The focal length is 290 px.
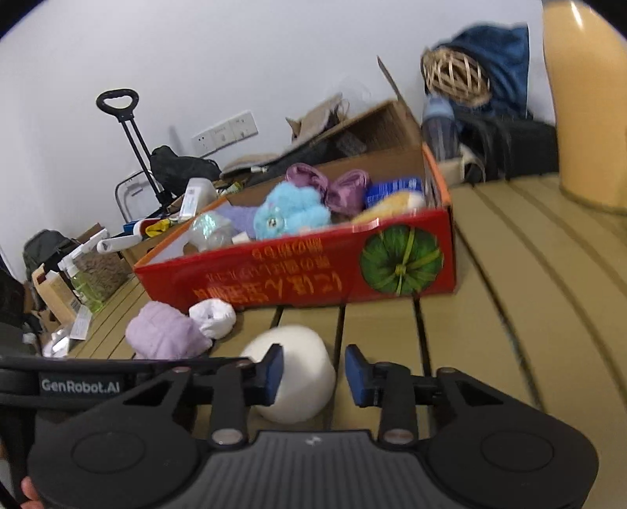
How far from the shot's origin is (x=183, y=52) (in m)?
0.718

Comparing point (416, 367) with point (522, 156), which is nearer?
point (416, 367)

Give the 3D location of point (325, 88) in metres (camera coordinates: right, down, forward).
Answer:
(0.035, -0.611, 0.767)

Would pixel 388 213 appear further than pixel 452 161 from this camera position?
No

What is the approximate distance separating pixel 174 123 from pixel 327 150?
0.816 metres

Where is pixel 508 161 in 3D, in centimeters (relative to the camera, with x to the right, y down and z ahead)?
(27.7, -17.3, 32.3)

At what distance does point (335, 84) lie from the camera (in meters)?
0.755

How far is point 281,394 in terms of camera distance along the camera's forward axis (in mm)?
149

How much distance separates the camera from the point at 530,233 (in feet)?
0.722

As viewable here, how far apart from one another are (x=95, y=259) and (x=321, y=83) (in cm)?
79.9

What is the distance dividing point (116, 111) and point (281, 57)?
0.547 m

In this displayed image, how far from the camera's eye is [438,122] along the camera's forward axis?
1.478 ft

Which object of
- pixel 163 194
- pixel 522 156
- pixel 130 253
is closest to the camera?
pixel 522 156

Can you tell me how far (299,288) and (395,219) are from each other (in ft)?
0.313

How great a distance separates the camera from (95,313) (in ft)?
1.485

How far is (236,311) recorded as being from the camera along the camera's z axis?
277 millimetres

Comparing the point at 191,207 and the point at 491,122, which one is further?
the point at 191,207

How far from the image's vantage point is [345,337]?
202 millimetres

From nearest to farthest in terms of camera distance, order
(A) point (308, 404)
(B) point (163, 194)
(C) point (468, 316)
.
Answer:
1. (A) point (308, 404)
2. (C) point (468, 316)
3. (B) point (163, 194)

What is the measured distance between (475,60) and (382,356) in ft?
2.601

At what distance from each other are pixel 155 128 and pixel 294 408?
3.876ft

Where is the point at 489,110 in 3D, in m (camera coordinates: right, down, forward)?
(0.444, -0.438, 0.545)

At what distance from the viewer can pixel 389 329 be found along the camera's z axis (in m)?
0.194
